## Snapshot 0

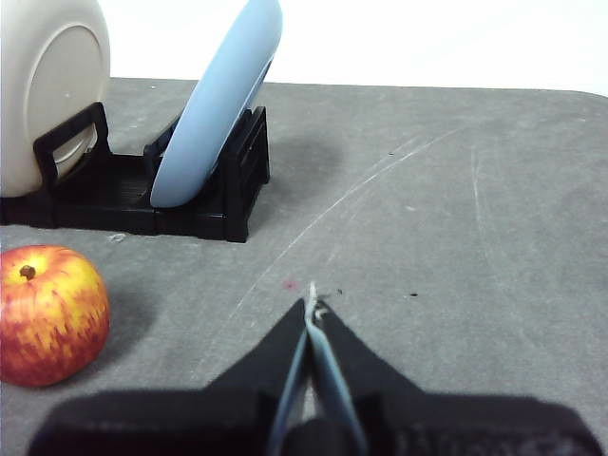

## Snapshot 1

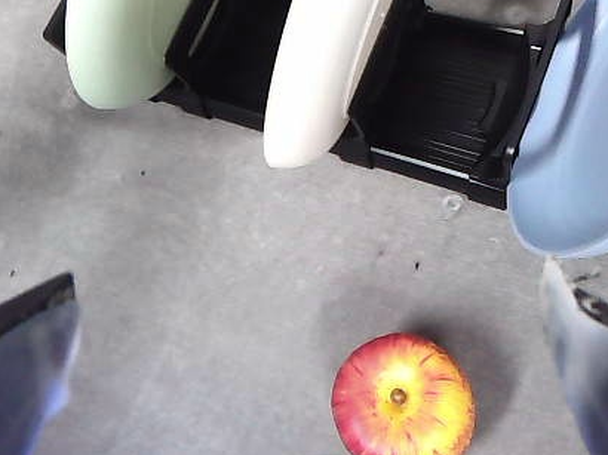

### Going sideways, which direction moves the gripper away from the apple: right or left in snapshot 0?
right

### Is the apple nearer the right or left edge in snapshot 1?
right

